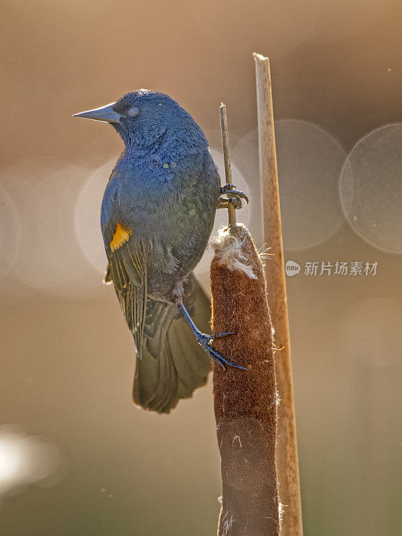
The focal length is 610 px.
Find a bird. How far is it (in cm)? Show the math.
Location: (160, 242)
Edge pixels: (147, 89), (171, 408)
Apparent span = √((171 − 147)² + (408 − 89)²) = 320 px
Real span ≈ 17.0 cm
Depth = focal length × real span / apparent span = 610 × 17.0 / 320 = 32.4 cm
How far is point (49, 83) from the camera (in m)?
0.41
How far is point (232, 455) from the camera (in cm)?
27.4
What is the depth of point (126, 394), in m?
0.43
